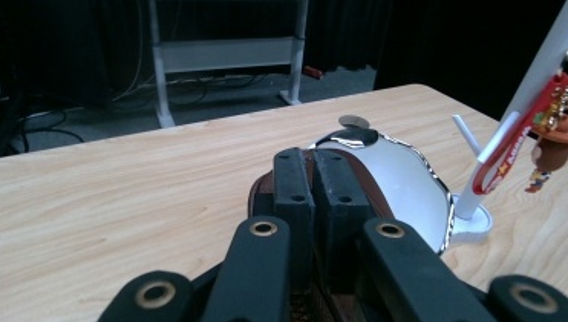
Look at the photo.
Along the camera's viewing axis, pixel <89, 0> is 1.21 m out.
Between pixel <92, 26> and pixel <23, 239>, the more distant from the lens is pixel <92, 26>.
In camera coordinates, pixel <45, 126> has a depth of 1.54 m.
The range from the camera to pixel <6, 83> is 1.47 m.
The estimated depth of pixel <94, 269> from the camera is 0.28 m.
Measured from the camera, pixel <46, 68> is 1.44 m away.
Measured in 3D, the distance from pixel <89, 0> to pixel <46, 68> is 0.45 m.
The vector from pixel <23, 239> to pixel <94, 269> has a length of 0.08 m.
